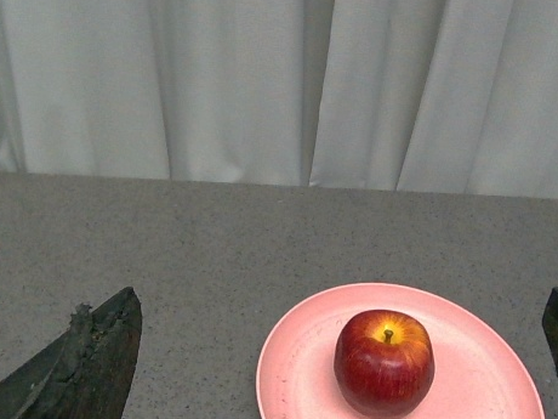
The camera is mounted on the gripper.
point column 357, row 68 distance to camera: 0.597 m
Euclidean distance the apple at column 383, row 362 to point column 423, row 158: 0.389 m
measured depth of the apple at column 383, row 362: 0.345 m
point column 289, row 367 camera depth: 0.414 m
